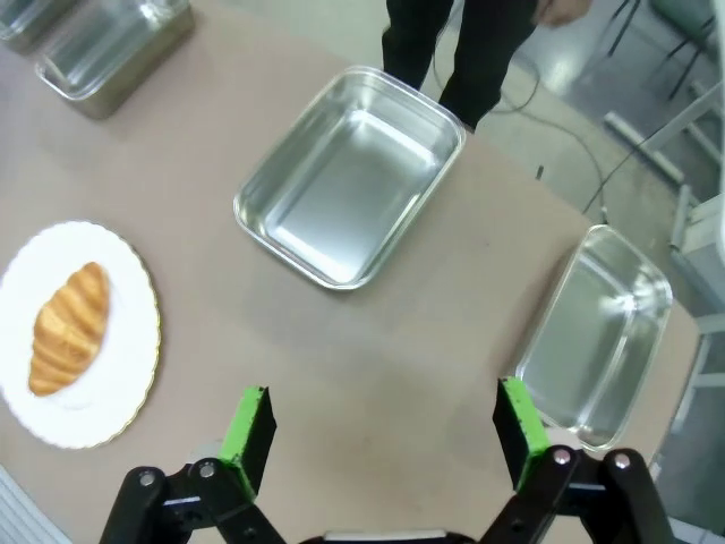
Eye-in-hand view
Does the spot at pixel (76, 487) lie farther from the camera than the spot at pixel (79, 181)?
A. No
B. Yes
Answer: A
Does the spot at pixel (318, 298) lie farther from the camera than the spot at pixel (714, 323)?
A. Yes
B. No
Answer: B
Does the spot at pixel (133, 400) lie farther from the camera than the spot at pixel (711, 274)?
A. Yes
B. No
Answer: B
Please tell me the depth of the spot at pixel (378, 456) as seen from the camera.
A. 47 centimeters
B. 33 centimeters
Answer: B
How far off is the spot at pixel (76, 487) from the spot at pixel (714, 323)?
A. 209 centimeters
B. 140 centimeters
Answer: A
Estimate the true distance between the spot at pixel (711, 274) and the spot at pixel (133, 400).
A. 406 centimeters
B. 846 centimeters
C. 94 centimeters
D. 195 centimeters
Answer: D
